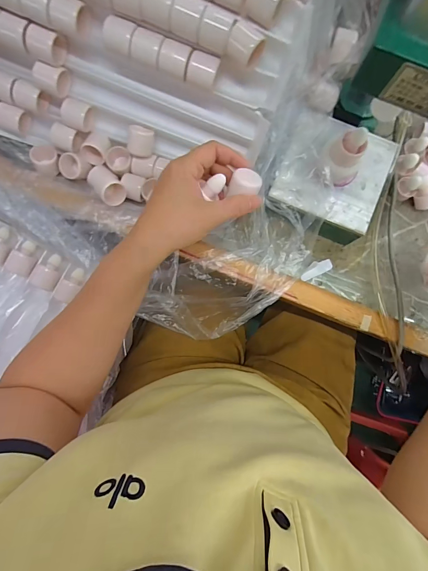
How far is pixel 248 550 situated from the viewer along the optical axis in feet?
0.57

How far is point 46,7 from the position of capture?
291 mm

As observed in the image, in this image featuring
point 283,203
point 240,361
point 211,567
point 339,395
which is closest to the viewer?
point 211,567

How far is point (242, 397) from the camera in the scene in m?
0.36

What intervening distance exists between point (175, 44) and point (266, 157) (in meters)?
0.14

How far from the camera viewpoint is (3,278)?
1.373 feet

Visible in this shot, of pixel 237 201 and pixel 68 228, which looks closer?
pixel 237 201

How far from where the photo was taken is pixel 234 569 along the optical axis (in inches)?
6.43

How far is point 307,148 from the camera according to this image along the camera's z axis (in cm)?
37.3

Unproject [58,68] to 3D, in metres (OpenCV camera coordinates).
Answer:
(-0.166, -0.232, 0.339)

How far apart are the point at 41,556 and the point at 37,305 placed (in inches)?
12.78

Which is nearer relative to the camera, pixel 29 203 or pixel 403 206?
pixel 29 203

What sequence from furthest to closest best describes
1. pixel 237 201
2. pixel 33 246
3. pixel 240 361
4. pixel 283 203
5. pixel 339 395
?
pixel 240 361
pixel 339 395
pixel 33 246
pixel 283 203
pixel 237 201

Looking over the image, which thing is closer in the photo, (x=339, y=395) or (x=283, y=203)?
(x=283, y=203)

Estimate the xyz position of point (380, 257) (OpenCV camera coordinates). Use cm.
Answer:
(21.8, -3.7, 41.6)

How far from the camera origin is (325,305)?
390mm

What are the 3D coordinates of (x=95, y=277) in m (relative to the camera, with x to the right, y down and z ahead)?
(-0.113, -0.008, 0.302)

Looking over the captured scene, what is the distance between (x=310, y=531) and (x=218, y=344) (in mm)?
322

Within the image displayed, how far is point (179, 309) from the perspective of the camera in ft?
1.37

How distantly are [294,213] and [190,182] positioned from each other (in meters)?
0.14

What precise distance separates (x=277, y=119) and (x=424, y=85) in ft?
0.62

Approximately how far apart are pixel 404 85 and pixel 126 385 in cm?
44.0

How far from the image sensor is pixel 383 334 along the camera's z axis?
0.39 metres
